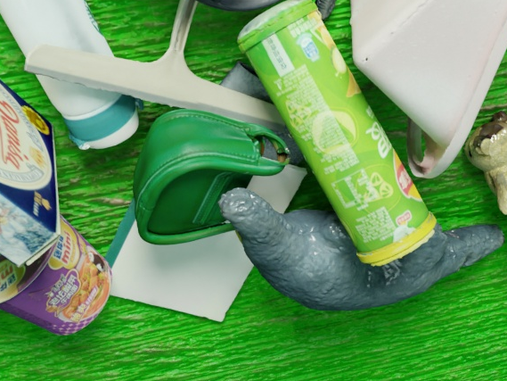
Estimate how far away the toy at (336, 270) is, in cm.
78.3
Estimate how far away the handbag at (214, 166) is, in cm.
71.3
